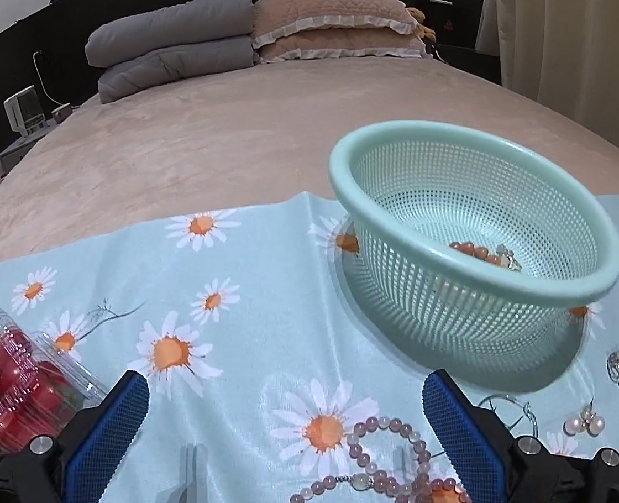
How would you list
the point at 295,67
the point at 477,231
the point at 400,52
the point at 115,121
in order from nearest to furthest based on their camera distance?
the point at 477,231 < the point at 115,121 < the point at 295,67 < the point at 400,52

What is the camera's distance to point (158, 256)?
0.260 meters

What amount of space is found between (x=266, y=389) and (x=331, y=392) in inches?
1.39

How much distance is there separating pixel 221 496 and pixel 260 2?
5.083 feet

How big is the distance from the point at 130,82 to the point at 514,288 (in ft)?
4.218

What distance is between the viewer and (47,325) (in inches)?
8.32

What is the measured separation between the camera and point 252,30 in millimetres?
1081

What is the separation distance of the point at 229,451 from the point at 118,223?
10.46 inches

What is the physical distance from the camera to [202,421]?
0.508 ft

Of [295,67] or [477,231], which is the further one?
[295,67]

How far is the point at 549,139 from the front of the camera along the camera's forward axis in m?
0.476

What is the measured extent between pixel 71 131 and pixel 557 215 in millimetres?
1031

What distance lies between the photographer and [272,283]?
0.228 m

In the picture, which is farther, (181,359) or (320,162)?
(320,162)

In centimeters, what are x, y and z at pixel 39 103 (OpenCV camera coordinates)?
(-123.9, -73.8, 111.3)

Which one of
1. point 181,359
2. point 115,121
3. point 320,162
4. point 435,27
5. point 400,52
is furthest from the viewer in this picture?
point 435,27

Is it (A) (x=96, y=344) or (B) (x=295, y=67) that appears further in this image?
(B) (x=295, y=67)

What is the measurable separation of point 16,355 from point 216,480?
12.3 cm

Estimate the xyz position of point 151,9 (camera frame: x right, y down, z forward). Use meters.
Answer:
(-0.694, -1.143, 1.153)

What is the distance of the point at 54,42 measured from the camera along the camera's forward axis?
1.075 metres

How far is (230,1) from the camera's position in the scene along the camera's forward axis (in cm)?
97.3

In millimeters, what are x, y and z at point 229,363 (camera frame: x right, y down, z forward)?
(-46, 64, 185)

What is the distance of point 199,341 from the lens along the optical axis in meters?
0.197
